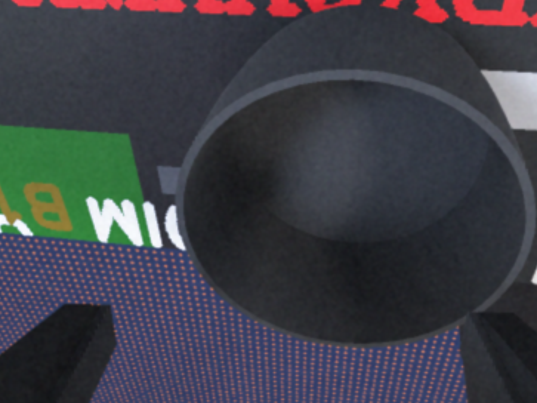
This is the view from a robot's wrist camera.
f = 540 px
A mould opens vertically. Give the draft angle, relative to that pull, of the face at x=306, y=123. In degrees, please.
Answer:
90
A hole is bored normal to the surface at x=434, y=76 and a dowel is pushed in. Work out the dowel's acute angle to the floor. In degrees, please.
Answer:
0
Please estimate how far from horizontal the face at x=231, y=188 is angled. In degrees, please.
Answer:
84
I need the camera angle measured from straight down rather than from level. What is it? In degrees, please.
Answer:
39
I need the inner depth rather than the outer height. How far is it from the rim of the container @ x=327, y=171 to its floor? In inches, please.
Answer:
1.4
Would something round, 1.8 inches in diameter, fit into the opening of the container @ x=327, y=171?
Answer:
yes
